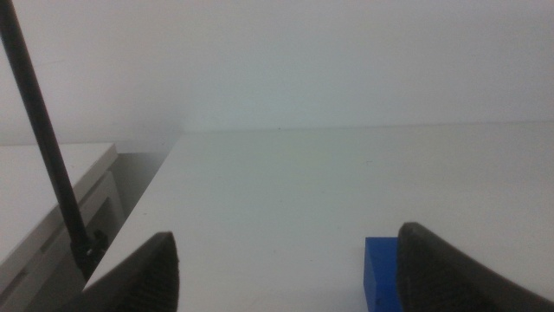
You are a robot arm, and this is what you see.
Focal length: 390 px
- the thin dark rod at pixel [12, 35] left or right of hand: Left
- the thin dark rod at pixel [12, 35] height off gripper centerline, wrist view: Up by 0.040 m
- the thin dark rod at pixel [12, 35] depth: 0.369 m
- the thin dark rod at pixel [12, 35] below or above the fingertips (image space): Above
